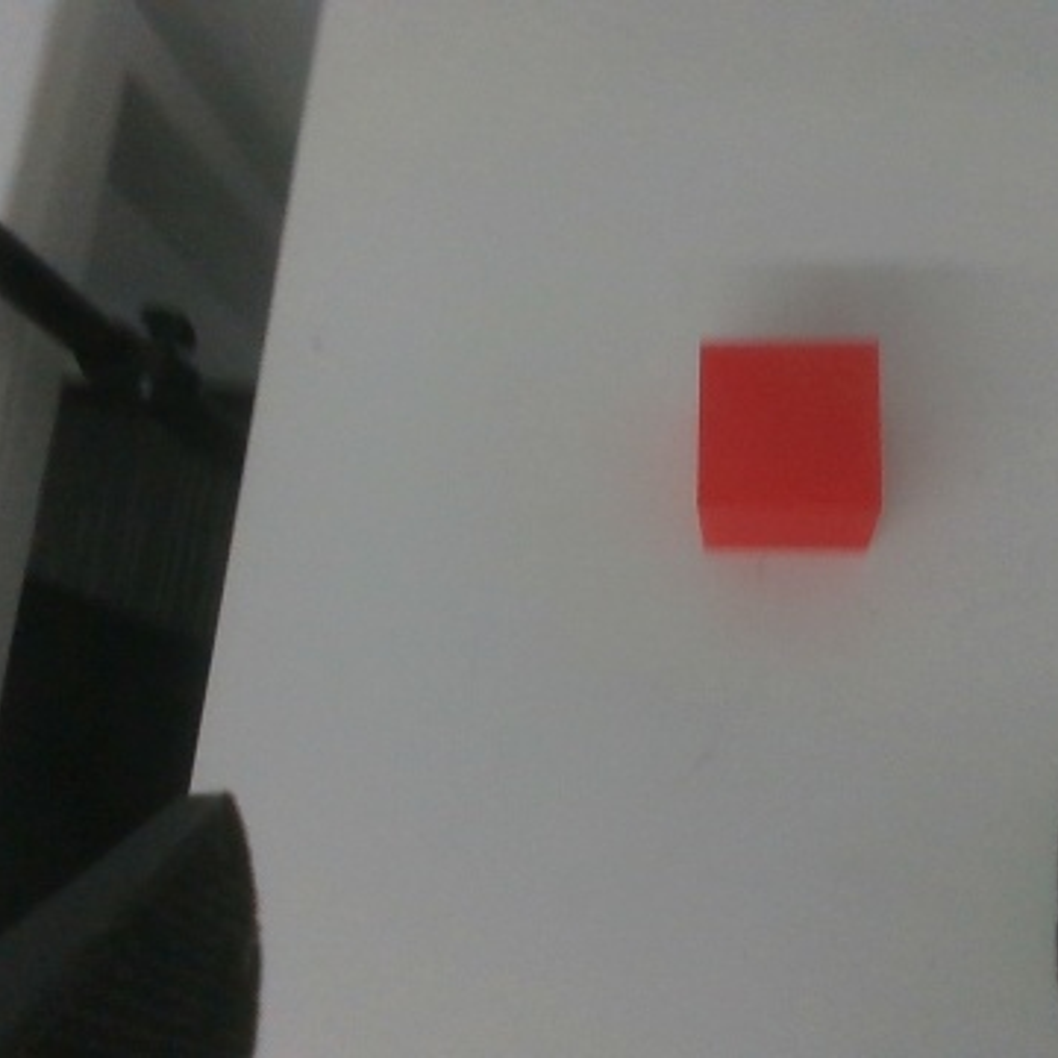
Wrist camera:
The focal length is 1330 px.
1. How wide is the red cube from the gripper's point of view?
Looks like 4.9 cm.
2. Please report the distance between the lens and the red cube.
It's roughly 35.4 cm from the lens.
